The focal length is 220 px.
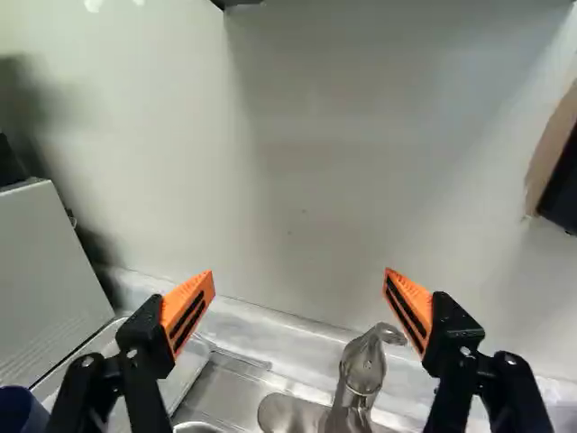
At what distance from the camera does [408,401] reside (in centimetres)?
34.8

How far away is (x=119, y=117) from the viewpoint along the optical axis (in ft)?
1.026

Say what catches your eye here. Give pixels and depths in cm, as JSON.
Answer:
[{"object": "running faucet", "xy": [362, 365], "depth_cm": 22.4}]

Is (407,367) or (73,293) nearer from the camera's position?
(407,367)

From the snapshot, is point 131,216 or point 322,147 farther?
point 131,216

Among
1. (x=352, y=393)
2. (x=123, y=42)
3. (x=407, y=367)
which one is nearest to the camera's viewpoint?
(x=352, y=393)

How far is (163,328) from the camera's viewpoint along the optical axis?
0.115m

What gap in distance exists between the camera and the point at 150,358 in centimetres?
10.5

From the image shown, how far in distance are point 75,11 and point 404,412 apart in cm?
75.1

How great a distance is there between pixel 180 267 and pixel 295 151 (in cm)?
32.6

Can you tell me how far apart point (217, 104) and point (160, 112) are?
3.67 inches

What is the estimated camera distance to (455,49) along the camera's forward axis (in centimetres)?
18.3

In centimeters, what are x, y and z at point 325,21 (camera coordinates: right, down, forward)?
(2.8, -19.4, 20.0)

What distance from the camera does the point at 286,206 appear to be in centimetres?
29.8

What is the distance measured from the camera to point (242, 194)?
31.0cm

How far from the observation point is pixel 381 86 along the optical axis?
0.210 meters

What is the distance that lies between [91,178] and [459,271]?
60.8cm

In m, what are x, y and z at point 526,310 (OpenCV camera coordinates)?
(0.293, 0.108, 0.266)
